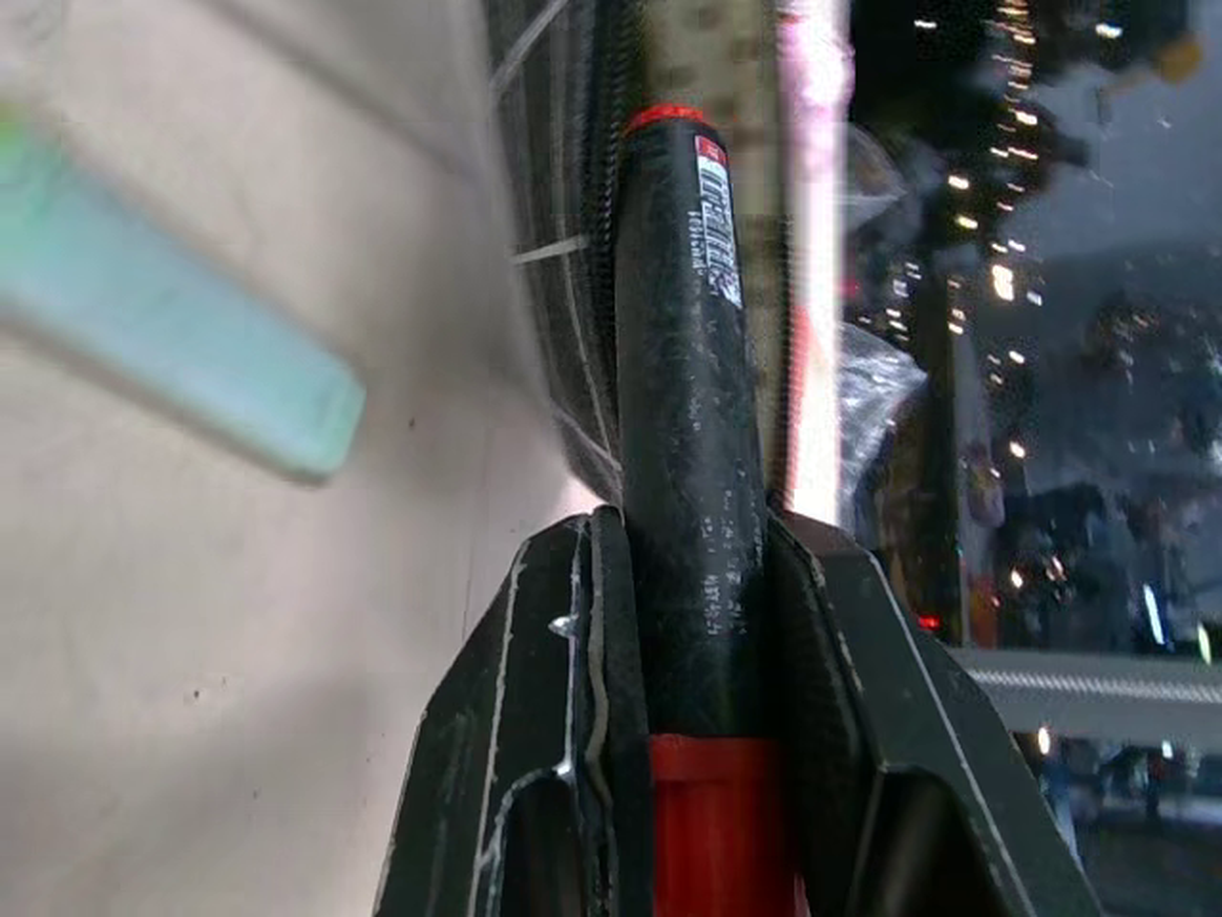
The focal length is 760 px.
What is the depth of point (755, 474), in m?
0.088
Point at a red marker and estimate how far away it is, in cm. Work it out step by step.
Pixel: (692, 478)
Opposite edges: (626, 519), (766, 508)
Size in the image = √((766 − 626)² + (519 − 508)²) = 140 px
Actual size ≈ 1.6 cm
Depth = focal length × actual size / size in the image = 760 × 1.6 / 140 = 8.7 cm
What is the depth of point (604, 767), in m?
0.061
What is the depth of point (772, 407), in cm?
11.7
